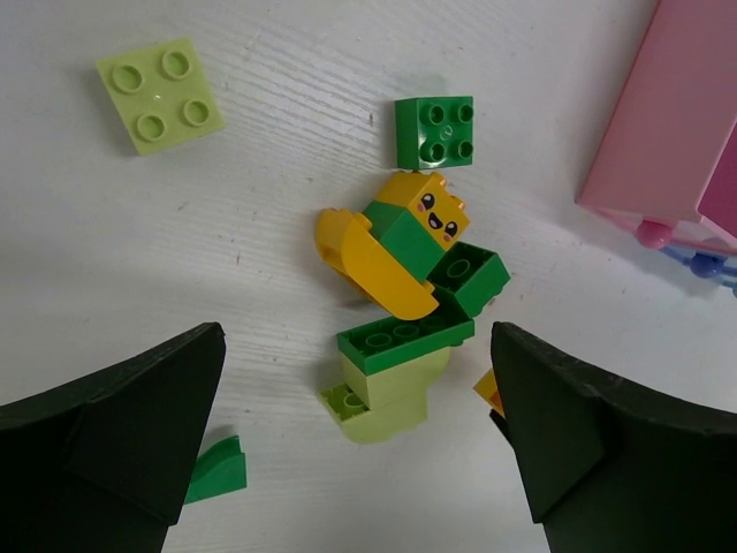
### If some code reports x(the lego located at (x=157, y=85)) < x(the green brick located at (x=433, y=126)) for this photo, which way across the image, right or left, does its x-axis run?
right

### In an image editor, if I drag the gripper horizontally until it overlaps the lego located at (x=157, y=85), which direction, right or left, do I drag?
left

